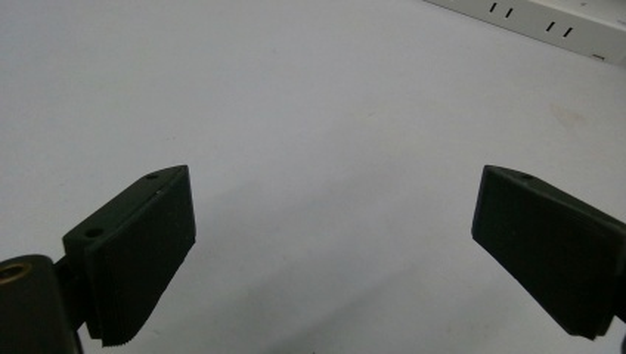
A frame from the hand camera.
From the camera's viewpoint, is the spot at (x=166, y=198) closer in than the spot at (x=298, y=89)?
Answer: yes
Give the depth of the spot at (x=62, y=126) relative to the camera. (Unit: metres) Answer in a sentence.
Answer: The camera is 0.156 meters from the spot at (x=62, y=126).
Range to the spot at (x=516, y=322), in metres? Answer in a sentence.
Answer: That's 0.125 meters.
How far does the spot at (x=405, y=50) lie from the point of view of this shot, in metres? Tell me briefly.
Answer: 0.222 meters.
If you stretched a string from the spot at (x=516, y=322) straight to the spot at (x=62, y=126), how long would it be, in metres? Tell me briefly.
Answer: Around 0.221 meters, point to point.
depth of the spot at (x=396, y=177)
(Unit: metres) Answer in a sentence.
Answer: I'd estimate 0.159 meters.
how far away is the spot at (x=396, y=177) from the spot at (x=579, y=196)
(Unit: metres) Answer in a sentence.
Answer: That's roughly 0.097 meters.
